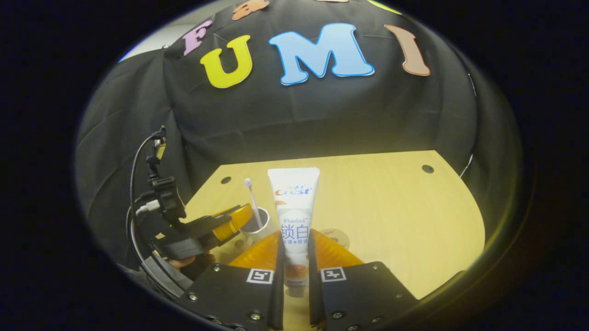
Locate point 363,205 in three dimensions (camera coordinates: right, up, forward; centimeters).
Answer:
(18.8, -11.2, 36.6)

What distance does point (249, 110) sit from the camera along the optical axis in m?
0.610

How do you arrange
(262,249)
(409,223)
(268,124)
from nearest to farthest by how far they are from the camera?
(262,249) → (409,223) → (268,124)

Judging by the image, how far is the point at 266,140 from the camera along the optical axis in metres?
0.692

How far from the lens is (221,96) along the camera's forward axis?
58.7 centimetres

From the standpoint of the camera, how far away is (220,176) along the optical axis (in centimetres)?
68.5

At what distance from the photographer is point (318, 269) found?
0.071 meters

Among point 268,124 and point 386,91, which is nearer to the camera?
point 386,91

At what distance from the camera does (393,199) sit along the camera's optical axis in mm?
348

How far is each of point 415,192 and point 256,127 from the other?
712 millimetres

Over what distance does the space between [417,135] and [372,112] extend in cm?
23.4

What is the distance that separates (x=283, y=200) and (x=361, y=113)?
0.524 m

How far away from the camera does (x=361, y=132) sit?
1.752 feet

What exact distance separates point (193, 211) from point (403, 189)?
76.9 cm

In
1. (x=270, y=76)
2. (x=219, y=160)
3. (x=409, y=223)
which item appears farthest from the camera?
(x=219, y=160)

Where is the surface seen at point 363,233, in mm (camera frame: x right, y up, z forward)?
(161, -169, 292)

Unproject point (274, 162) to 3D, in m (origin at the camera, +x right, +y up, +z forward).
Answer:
(-0.099, 0.037, 0.689)

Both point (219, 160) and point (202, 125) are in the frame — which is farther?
point (219, 160)

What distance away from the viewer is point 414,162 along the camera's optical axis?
449 millimetres

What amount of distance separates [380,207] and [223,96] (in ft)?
2.704

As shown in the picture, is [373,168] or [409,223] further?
[373,168]

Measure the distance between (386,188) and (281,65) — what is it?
2.101ft

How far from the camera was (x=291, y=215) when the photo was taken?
113 mm
